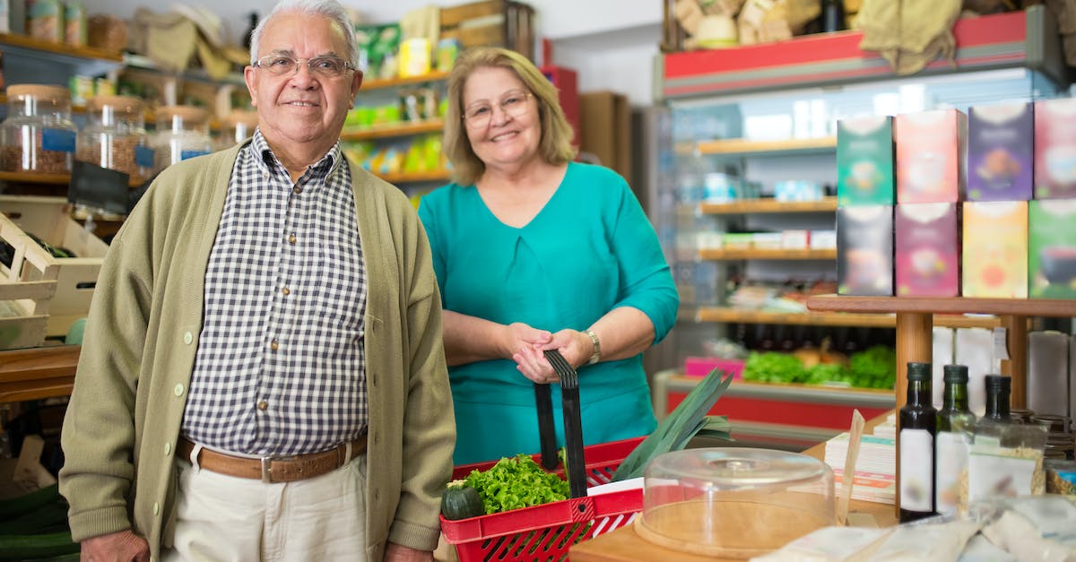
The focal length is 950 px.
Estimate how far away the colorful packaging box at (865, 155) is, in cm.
175.5
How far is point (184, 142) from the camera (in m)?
3.26
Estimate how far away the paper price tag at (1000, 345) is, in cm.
215.4
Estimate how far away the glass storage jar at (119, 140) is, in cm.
308.6
